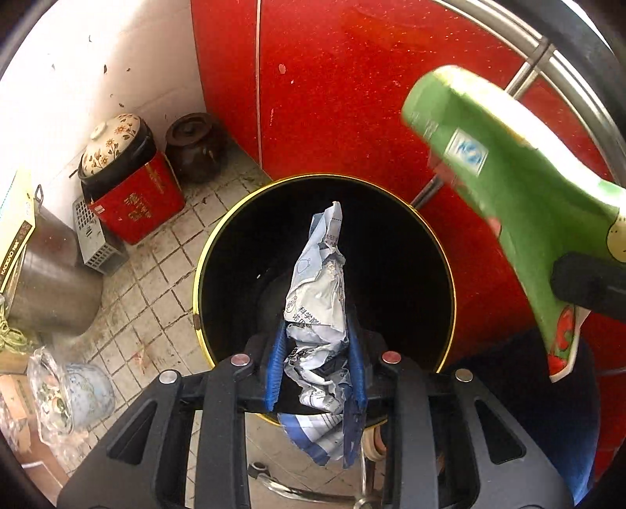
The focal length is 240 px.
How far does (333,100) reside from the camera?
29.3cm

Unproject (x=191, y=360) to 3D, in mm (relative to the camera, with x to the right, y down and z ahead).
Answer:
(-351, 306, 576)

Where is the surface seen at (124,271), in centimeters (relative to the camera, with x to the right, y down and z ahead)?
(-63.6, 5.7, 62.4)

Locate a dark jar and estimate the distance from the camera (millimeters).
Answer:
[194, 147], 604 millimeters

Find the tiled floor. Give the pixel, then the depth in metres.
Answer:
(157, 266), 0.651 metres

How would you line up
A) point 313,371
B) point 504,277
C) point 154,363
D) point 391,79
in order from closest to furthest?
point 313,371 → point 391,79 → point 504,277 → point 154,363

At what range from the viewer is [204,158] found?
2.113 feet

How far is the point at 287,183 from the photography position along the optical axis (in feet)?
0.74

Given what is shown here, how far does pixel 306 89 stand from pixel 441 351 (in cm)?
39.8

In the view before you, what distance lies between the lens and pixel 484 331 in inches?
12.51

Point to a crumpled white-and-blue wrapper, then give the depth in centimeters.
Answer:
[319, 298], 11.0 centimeters

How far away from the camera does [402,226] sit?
0.819ft

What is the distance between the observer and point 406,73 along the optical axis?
0.18 m

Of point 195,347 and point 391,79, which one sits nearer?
point 391,79

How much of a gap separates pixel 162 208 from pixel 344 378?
0.76m

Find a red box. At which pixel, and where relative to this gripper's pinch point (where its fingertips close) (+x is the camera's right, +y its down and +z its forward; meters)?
(129, 188), offset (-0.488, -0.209, 0.353)

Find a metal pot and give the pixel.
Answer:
[51,286]

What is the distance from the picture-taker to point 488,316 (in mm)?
294

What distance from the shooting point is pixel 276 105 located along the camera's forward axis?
40.3 cm

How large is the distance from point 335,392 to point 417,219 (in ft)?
0.65

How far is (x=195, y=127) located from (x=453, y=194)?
737 millimetres

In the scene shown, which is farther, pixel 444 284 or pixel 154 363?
pixel 154 363
